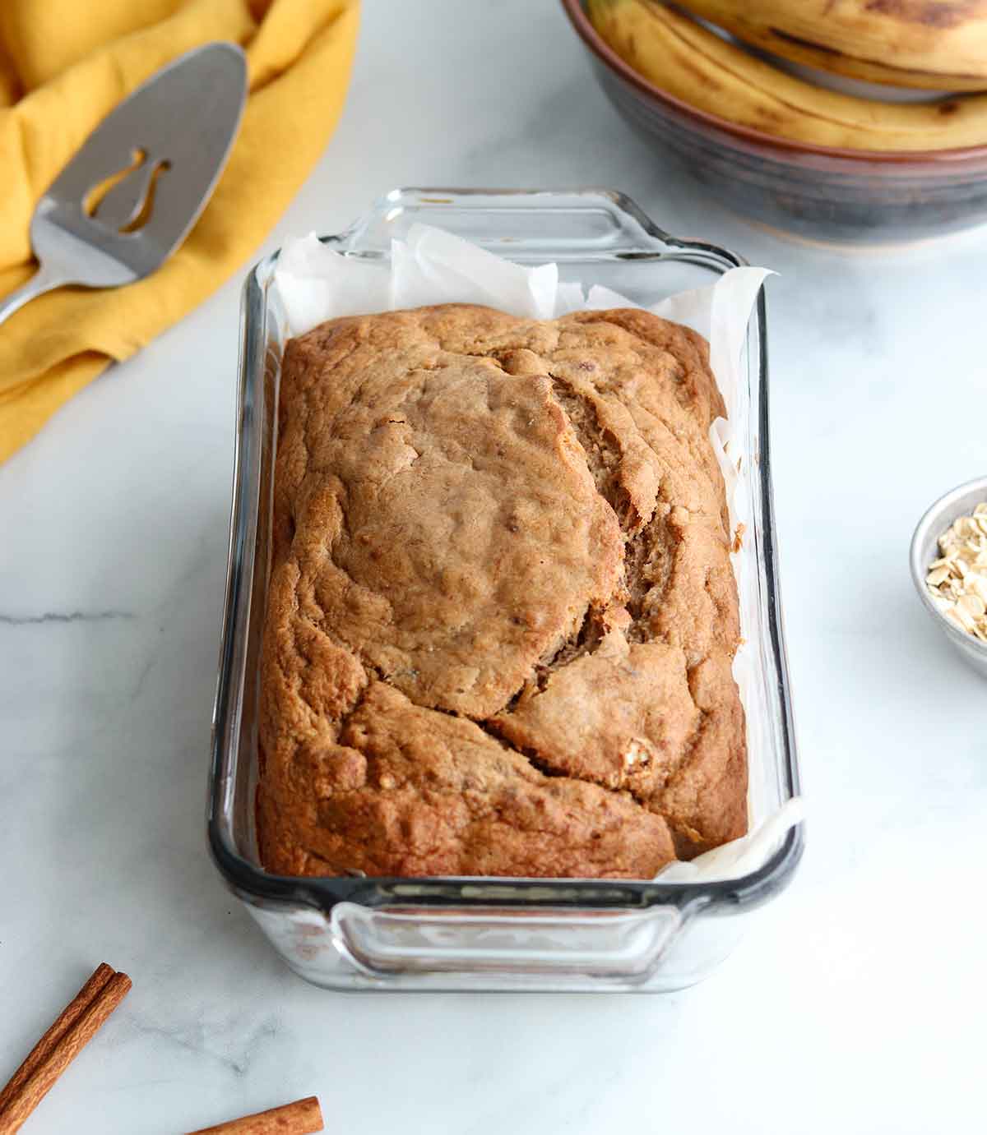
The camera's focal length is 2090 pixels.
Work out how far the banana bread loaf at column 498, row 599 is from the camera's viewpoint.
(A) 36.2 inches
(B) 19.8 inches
B
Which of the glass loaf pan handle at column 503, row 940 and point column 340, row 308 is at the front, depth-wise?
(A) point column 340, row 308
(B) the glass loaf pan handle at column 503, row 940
B
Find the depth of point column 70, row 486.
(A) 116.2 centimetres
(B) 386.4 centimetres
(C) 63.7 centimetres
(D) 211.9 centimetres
C
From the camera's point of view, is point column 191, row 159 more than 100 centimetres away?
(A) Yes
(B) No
B
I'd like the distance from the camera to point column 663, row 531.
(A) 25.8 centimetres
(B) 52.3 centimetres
B
